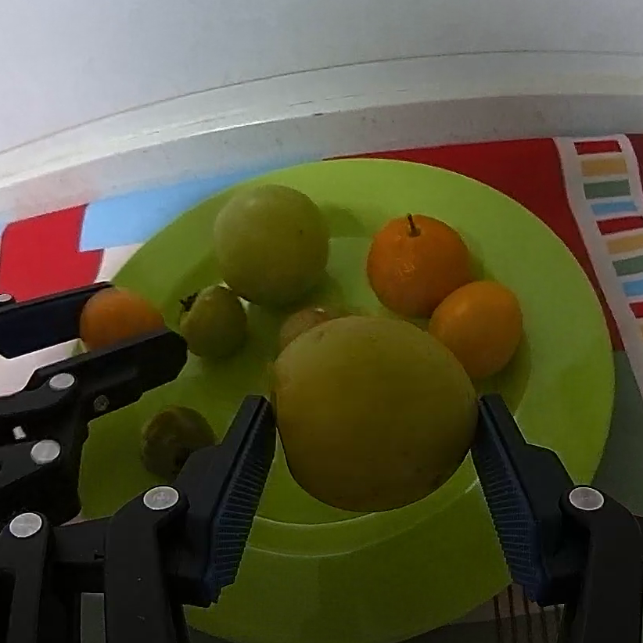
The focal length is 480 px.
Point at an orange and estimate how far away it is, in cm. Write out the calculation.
Location: (475, 321)
Edge pixels: (453, 292), (511, 357)
Span in the image = √((511 − 453)² + (357 − 292)²) = 87 px
Real span ≈ 3.1 cm
Depth = focal length × real span / span in the image = 480 × 3.1 / 87 = 17.1 cm
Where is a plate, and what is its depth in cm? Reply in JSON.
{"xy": [328, 579], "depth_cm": 12.4}
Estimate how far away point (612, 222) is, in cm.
22.0
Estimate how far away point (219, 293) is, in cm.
18.5
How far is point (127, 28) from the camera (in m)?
0.216
